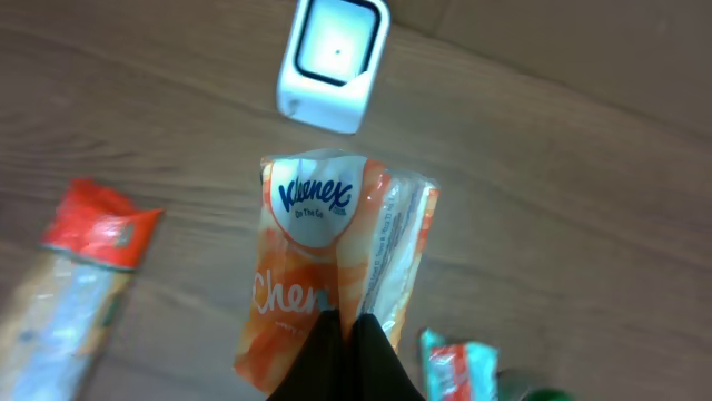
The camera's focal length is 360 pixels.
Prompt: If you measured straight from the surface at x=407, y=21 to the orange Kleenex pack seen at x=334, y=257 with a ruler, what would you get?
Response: Approx. 42.6 cm

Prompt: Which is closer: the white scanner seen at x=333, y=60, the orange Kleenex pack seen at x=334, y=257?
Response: The orange Kleenex pack

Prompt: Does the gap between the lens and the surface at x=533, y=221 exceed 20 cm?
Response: Yes

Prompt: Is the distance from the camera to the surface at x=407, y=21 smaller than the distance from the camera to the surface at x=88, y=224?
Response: No

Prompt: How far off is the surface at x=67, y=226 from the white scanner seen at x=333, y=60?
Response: Approx. 29.1 cm

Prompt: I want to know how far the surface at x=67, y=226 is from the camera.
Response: Approx. 32.8 cm

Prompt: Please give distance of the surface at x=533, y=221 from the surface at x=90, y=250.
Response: Approx. 45.6 cm

